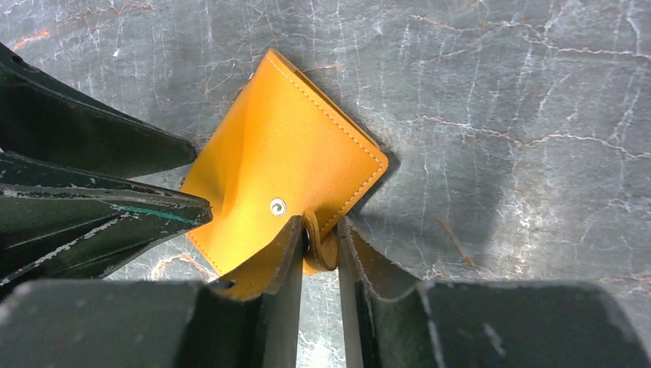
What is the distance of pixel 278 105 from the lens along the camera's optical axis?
0.500ft

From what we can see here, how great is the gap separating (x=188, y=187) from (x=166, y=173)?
0.036m

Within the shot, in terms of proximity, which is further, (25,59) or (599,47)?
(25,59)

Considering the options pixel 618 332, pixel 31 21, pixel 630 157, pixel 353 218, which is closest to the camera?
pixel 618 332

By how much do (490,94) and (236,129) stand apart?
0.370 feet

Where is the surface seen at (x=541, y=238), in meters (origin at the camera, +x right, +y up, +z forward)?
(0.082, -0.020, 0.124)

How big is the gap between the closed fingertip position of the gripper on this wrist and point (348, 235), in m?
0.036

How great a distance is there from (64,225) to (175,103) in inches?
3.97

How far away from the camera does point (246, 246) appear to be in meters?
0.167

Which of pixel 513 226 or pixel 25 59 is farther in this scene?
pixel 25 59

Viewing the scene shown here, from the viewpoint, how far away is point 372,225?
0.496 ft

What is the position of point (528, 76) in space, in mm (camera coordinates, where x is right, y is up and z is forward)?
(76, 40, 122)

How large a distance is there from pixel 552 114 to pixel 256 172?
0.124 metres

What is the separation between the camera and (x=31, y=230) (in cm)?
11.4

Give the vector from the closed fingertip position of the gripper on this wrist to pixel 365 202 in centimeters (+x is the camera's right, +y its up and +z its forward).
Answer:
(2.1, 0.9, 0.2)

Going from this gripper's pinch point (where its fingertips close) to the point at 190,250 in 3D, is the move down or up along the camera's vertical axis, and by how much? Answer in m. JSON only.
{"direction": "down", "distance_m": 0.023}

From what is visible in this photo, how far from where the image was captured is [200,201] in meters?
0.153

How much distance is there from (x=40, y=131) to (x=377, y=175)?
14.9cm

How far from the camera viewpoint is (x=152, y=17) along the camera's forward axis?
0.659 feet

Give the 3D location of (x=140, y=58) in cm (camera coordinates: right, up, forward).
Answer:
(-11.6, 8.0, 20.8)

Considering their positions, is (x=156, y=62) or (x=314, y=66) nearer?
(x=314, y=66)

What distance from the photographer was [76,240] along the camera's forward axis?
0.125 meters

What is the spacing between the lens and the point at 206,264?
0.641ft

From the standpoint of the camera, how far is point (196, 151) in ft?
0.633

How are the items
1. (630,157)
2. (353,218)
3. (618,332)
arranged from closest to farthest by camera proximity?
(618,332), (630,157), (353,218)

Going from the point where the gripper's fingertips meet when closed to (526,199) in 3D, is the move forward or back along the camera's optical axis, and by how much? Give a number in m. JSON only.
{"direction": "back", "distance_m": 0.024}
